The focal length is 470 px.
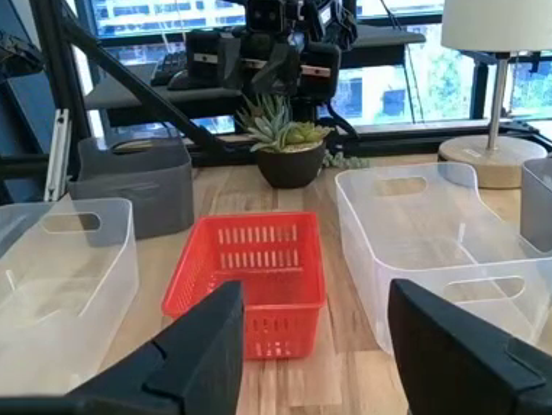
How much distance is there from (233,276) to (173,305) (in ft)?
0.43

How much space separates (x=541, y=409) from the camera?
5.6 centimetres

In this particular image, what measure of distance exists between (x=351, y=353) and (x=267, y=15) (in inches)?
15.25

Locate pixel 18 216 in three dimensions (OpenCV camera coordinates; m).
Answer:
(-0.275, 0.010, 0.500)

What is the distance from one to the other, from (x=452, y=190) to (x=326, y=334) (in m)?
0.23

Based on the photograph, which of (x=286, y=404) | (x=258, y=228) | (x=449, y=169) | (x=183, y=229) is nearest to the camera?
(x=286, y=404)

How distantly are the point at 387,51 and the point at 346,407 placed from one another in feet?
3.07

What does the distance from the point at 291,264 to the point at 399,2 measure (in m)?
3.21

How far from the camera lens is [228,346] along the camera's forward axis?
80 millimetres

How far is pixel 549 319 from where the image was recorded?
370mm

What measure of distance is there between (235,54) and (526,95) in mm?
3434

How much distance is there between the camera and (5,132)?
224.8cm

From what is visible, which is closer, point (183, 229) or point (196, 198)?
point (183, 229)

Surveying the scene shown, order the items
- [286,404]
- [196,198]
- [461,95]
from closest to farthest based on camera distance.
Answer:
[286,404], [196,198], [461,95]

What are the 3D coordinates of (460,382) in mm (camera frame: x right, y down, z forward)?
(29, 28, 74)

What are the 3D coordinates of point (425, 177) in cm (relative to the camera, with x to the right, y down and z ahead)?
(15.9, -3.1, 50.3)

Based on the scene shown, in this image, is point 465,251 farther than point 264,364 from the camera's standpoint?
Yes

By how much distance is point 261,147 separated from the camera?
639mm

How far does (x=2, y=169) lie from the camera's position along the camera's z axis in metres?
0.75

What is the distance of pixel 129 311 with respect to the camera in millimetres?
420

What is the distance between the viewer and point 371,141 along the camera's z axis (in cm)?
79.0

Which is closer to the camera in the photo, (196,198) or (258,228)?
(258,228)

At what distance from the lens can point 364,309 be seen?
1.309ft
